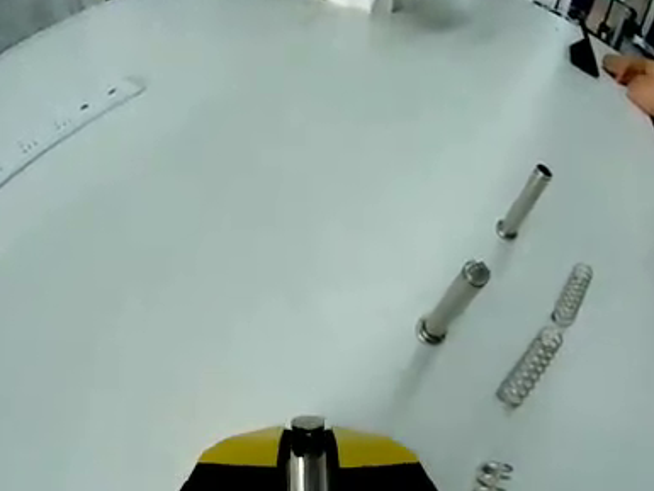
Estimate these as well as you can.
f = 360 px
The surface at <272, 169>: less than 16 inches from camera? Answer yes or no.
Yes.
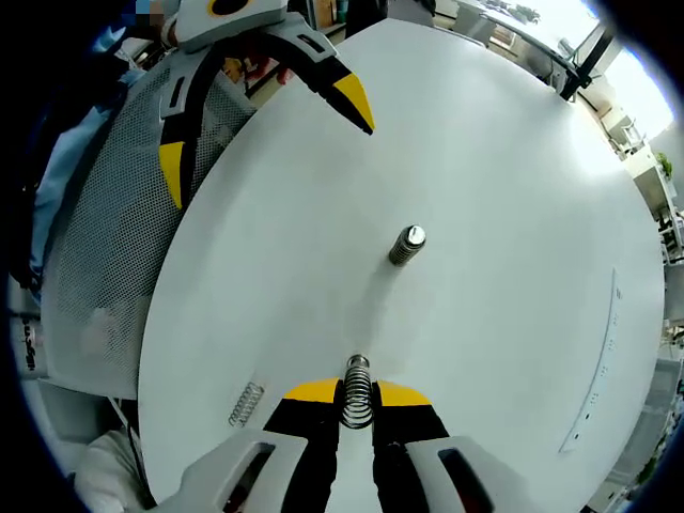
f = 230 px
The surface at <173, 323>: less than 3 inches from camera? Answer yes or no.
No.
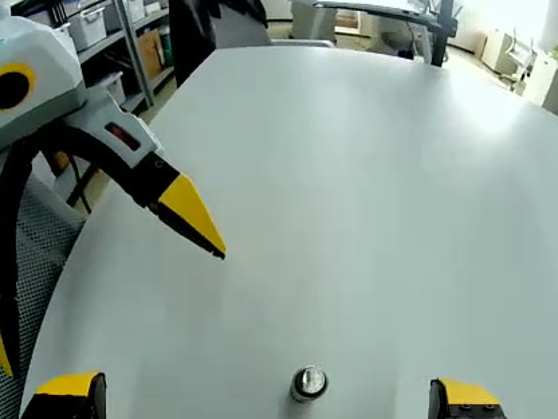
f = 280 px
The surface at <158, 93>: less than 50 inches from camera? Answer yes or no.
No.
